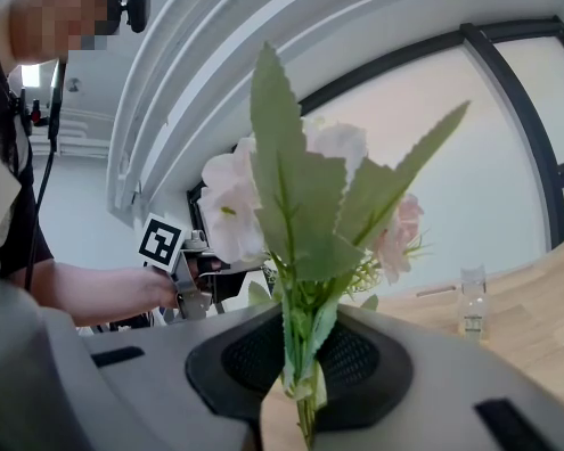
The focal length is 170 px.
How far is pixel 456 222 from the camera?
57.3 cm

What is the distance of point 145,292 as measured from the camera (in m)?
0.222

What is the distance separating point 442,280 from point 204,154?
171.7cm

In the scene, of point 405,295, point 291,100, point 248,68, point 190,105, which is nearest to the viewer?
point 291,100

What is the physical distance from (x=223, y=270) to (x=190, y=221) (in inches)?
68.51

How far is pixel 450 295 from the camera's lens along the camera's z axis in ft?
1.102

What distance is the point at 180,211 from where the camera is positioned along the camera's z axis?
5.562ft

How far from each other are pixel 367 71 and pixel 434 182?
681mm

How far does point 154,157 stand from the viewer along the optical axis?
54.45 inches

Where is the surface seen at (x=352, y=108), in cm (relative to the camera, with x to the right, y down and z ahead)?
(38.4, -65.5, 79.6)

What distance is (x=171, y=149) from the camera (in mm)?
1303

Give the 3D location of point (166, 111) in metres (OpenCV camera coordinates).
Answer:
(-0.744, -0.712, 0.867)

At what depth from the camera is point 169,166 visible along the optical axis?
1473mm

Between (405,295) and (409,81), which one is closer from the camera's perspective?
(405,295)

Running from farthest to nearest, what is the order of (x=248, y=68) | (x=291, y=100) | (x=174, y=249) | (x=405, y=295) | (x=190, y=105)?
(x=190, y=105)
(x=248, y=68)
(x=405, y=295)
(x=174, y=249)
(x=291, y=100)

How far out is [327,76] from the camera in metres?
0.727

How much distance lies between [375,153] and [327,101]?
435 millimetres

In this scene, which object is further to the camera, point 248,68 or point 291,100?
point 248,68

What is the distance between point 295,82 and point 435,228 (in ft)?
3.369

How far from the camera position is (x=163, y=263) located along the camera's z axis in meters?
0.208

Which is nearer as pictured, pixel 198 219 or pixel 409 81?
pixel 409 81

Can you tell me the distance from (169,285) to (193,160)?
1.282 metres

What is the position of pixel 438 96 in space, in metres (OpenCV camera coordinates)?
(0.753, -0.639, 0.516)
